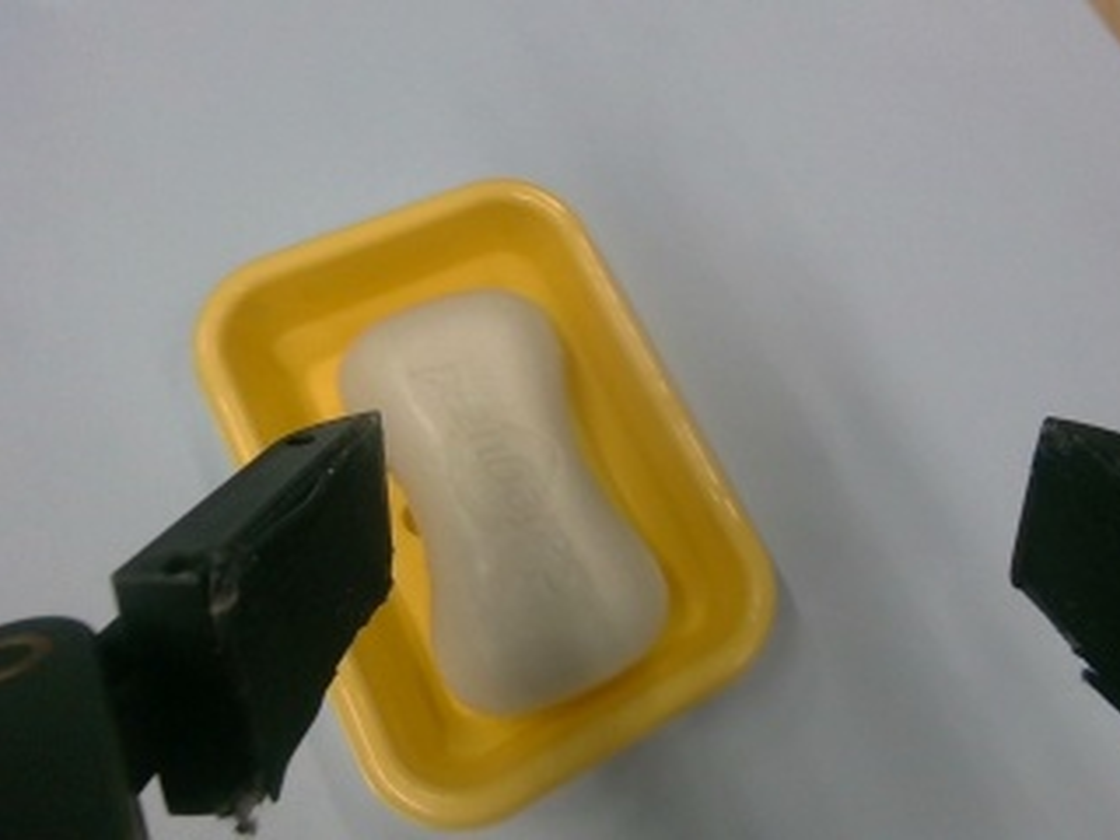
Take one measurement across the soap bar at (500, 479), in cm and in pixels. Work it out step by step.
Physical span ~ 8.8 cm
Edge pixels: (439, 303), (574, 693)
Span in the image = sqrt((574 - 439)**2 + (693 - 303)**2) = 413 px
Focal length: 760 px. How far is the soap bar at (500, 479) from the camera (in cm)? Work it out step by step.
Depth = focal length * physical span / span in the image = 760 * 8.8 / 413 = 16.2 cm
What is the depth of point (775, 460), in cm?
21.5
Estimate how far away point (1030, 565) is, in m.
0.086
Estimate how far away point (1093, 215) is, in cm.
26.3
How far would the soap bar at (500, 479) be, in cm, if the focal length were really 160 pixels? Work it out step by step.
Depth = focal length * physical span / span in the image = 160 * 8.8 / 413 = 3.4 cm
